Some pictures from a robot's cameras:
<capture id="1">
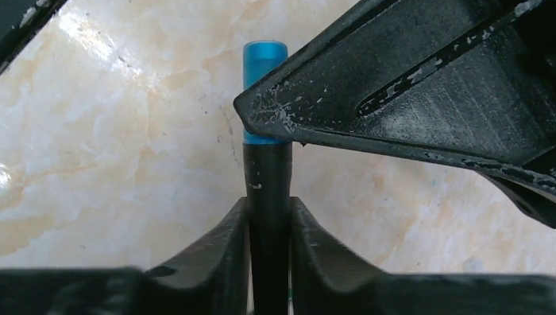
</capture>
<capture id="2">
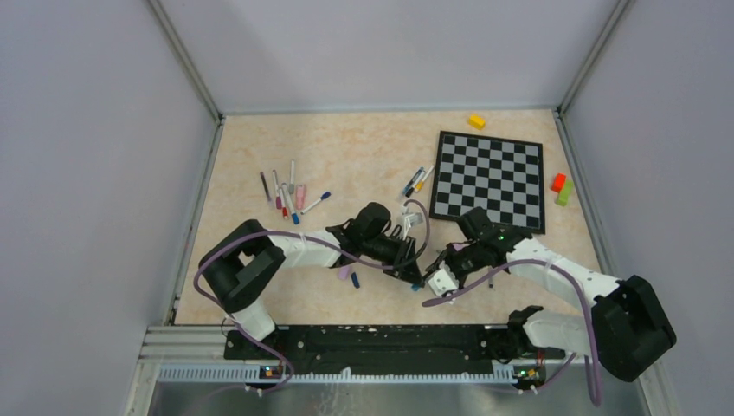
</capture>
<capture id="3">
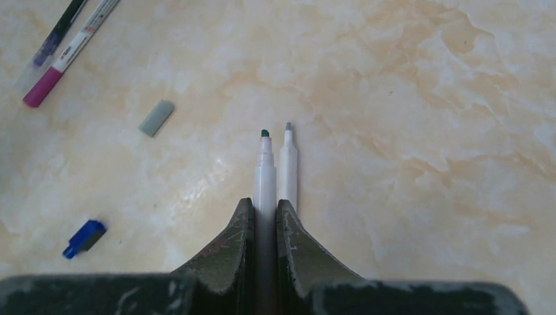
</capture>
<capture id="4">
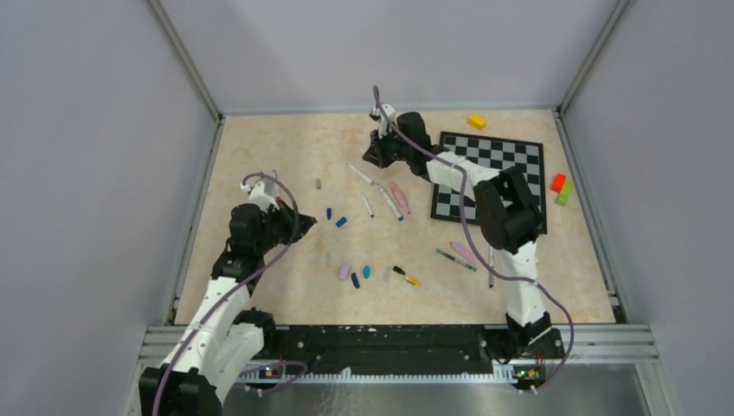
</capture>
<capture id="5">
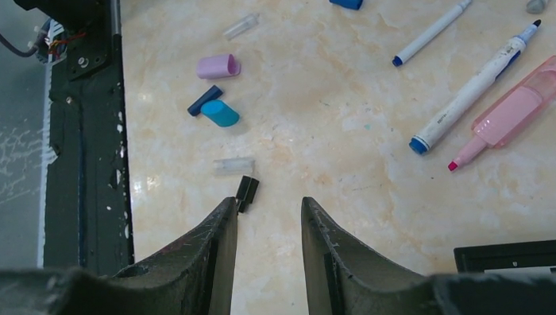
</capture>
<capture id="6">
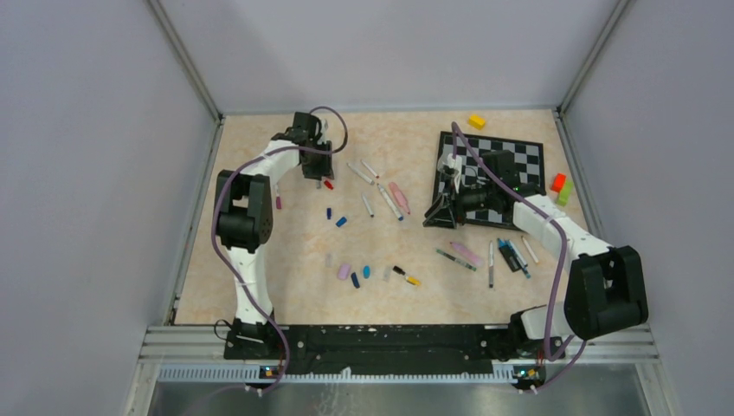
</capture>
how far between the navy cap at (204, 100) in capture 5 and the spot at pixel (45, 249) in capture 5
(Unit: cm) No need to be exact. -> Approx. 25 cm
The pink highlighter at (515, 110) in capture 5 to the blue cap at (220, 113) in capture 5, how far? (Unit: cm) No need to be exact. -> Approx. 24 cm
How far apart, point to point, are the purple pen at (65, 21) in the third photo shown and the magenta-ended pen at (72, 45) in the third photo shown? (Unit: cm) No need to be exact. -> Approx. 4 cm
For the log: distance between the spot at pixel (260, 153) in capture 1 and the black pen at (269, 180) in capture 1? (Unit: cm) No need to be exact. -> Approx. 1 cm
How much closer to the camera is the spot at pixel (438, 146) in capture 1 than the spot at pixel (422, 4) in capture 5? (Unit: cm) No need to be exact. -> 22 cm
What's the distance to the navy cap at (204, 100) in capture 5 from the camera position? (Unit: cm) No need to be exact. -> Approx. 36 cm
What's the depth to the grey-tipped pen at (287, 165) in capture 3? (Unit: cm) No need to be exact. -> Approx. 24 cm
